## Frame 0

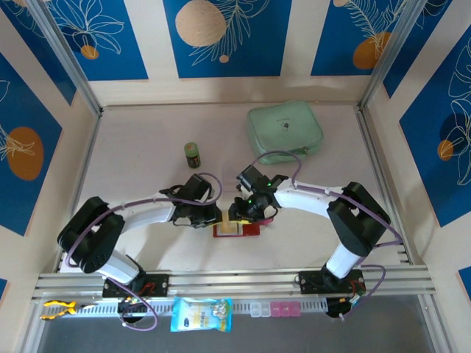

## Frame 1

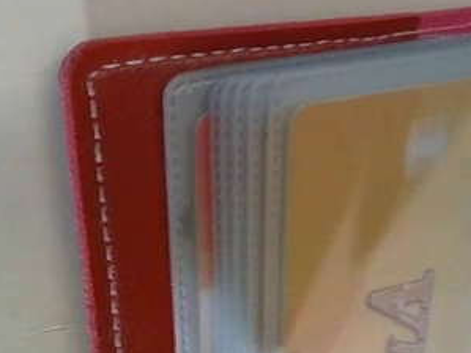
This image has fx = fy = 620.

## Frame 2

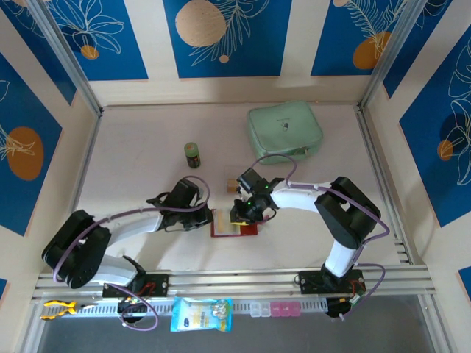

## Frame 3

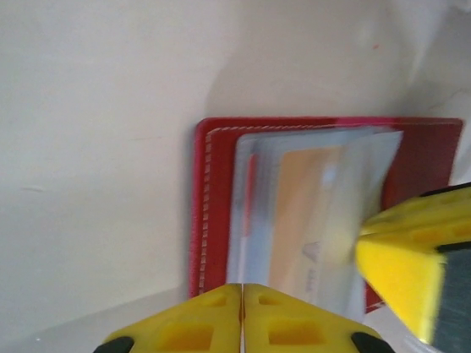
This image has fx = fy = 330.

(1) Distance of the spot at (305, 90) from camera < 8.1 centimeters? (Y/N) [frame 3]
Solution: N
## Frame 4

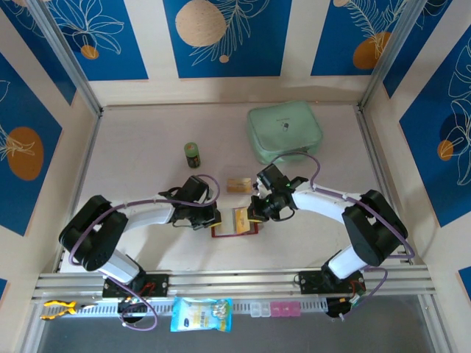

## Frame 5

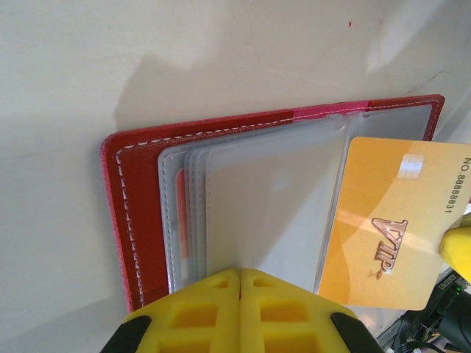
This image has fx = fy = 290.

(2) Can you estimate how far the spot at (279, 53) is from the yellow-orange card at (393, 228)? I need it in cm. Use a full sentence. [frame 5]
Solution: The direct distance between the yellow-orange card at (393, 228) and the spot at (279, 53) works out to 9.1 centimeters.
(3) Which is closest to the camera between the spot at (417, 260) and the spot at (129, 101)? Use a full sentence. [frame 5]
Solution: In the comparison between the spot at (417, 260) and the spot at (129, 101), the closer to the camera is the spot at (129, 101).
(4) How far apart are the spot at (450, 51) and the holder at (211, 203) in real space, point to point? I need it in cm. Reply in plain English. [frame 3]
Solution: Straight-line distance, the spot at (450, 51) to the holder at (211, 203): 15.2 centimeters.
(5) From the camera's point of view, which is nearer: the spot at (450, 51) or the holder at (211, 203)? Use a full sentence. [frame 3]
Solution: Checking the spot at (450, 51) against the holder at (211, 203), the one with less depth is the holder at (211, 203).
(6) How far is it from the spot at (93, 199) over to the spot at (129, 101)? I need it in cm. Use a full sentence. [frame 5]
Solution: Taking depth into account, the spot at (93, 199) and the spot at (129, 101) are 2.5 centimeters apart.
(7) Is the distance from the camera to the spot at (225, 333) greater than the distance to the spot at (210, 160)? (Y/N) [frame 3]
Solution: N
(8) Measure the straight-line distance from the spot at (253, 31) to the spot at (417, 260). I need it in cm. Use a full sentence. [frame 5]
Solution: Taking depth into account, the spot at (253, 31) and the spot at (417, 260) are 12.3 centimeters apart.
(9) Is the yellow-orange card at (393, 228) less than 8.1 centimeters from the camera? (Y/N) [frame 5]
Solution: N
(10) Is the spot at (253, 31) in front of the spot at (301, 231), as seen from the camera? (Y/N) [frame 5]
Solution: Y
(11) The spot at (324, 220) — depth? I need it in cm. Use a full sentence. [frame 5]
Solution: Looking through the camera, the spot at (324, 220) is about 11.6 centimeters away.
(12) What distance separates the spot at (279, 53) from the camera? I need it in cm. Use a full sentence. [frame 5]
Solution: The spot at (279, 53) lies at roughly 8.5 centimeters from the camera.
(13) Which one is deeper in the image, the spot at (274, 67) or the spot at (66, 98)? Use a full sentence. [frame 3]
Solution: Of the pair the spot at (66, 98) and the spot at (274, 67), the one farther out is the spot at (274, 67).
